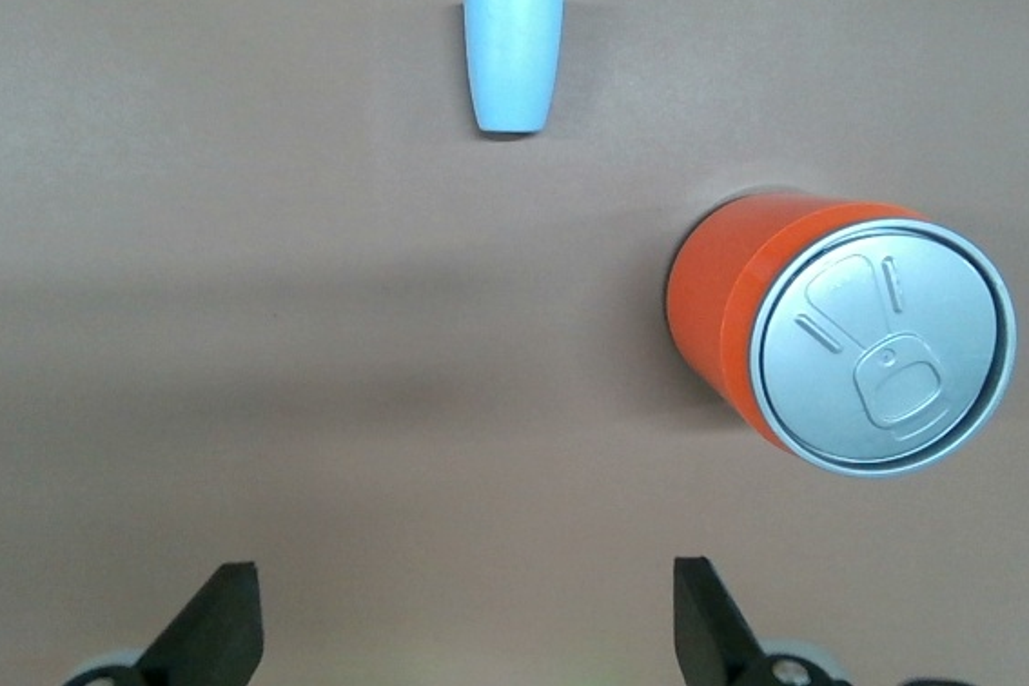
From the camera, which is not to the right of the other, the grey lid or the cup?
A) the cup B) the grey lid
A)
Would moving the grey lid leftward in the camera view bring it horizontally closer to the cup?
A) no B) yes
B)
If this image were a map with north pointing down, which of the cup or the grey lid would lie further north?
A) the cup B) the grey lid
B)
